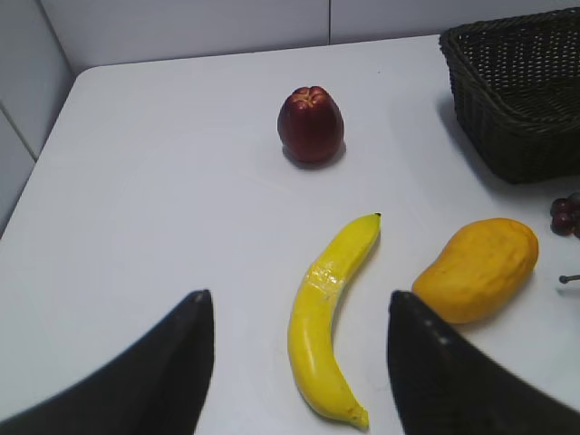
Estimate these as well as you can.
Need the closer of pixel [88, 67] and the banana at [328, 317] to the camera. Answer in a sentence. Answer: In the depth comparison of pixel [88, 67] and the banana at [328, 317], the closer one is the banana at [328, 317].
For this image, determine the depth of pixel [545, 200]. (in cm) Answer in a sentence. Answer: The distance from the camera to pixel [545, 200] is 44.6 cm.
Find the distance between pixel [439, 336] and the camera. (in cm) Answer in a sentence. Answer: From the lens, pixel [439, 336] is about 9.3 cm away.
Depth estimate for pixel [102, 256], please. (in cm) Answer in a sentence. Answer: Pixel [102, 256] lies at roughly 42.4 cm from the camera.
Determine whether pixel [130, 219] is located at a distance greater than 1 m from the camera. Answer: No.
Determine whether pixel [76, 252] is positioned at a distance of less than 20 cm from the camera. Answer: No.
